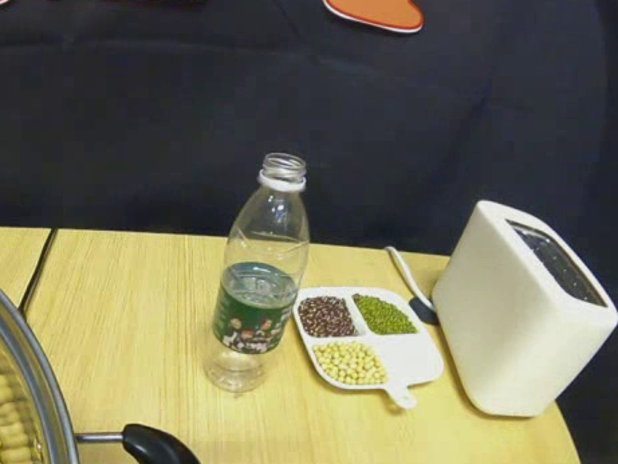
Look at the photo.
camera to the surface at (x=34, y=125) distance pls
Roughly is fine.
=> 45 cm
Please tell me the depth of the surface at (x=239, y=16) as seen from the camera. Roughly is fine.
=> 48 cm
What depth does the camera see the surface at (x=161, y=91) at? Roughly is fine.
=> 49 cm
